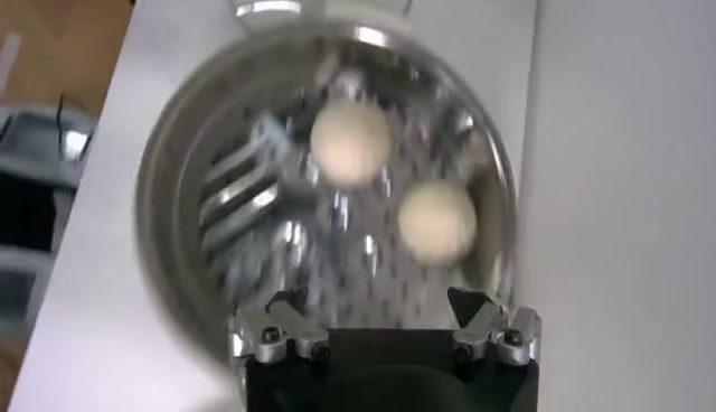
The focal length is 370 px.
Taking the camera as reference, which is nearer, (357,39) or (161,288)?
(161,288)

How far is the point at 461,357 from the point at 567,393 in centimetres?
39.6

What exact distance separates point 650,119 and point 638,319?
0.214m

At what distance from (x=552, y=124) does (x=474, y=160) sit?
0.283m

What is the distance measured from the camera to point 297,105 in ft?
1.174

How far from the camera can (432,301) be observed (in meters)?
0.362

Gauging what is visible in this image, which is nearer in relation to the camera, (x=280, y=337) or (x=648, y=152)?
(x=280, y=337)

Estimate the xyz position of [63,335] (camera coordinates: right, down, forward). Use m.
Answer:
(-0.351, 0.150, 0.427)

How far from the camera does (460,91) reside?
1.047ft

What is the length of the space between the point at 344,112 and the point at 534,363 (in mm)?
249

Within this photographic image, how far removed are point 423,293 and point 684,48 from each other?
369 millimetres

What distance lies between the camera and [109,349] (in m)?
0.433

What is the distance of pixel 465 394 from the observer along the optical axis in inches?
4.89

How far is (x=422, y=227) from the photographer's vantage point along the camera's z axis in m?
0.339

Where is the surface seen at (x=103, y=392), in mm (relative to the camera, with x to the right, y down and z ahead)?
(-304, 217, 426)

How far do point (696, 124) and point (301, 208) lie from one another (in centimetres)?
38.8

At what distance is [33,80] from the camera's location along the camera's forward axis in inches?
45.21

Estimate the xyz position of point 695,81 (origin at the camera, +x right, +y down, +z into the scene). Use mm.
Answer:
(328, -124, 358)

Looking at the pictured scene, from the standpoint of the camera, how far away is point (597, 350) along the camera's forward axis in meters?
0.407

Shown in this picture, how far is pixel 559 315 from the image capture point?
469mm

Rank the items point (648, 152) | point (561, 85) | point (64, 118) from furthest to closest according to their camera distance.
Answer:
point (64, 118) > point (561, 85) > point (648, 152)

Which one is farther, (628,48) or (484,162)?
(628,48)

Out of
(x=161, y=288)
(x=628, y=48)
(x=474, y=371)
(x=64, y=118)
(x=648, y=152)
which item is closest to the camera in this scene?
(x=474, y=371)
